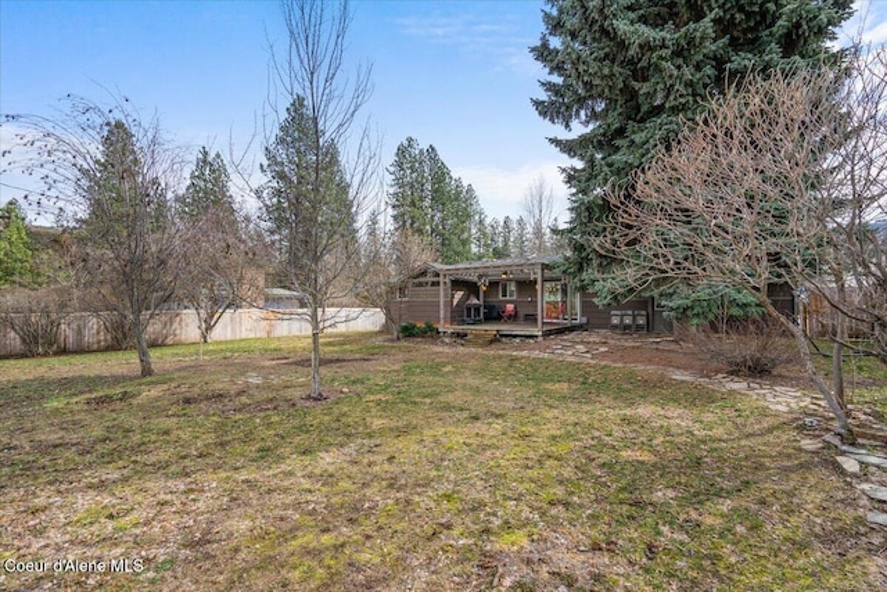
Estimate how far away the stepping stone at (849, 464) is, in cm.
334.9
